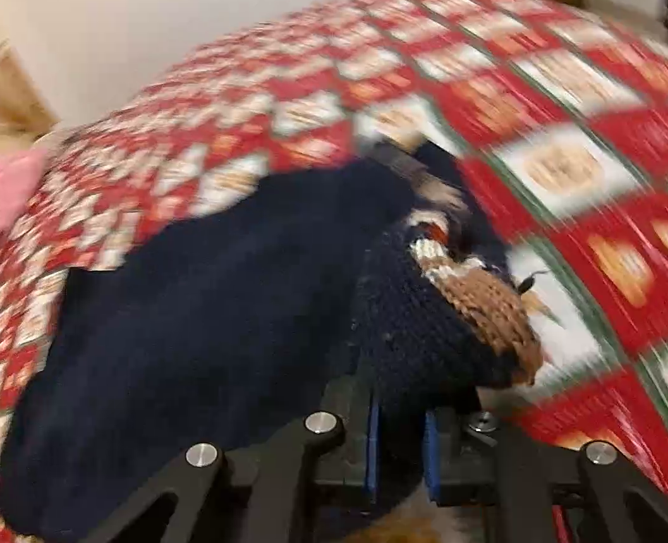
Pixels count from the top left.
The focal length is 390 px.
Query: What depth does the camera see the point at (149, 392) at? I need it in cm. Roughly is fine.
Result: 21
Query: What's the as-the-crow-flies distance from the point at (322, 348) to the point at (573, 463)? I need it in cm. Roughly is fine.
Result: 15
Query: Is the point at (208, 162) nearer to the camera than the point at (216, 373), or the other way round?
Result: point at (216, 373)
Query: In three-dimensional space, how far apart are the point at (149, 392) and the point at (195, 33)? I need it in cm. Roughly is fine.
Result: 215
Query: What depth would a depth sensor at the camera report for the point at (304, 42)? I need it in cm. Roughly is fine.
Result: 71
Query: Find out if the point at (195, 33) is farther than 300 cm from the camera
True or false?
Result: false
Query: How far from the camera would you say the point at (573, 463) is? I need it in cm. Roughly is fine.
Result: 6
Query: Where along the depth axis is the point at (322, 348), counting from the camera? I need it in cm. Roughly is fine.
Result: 20
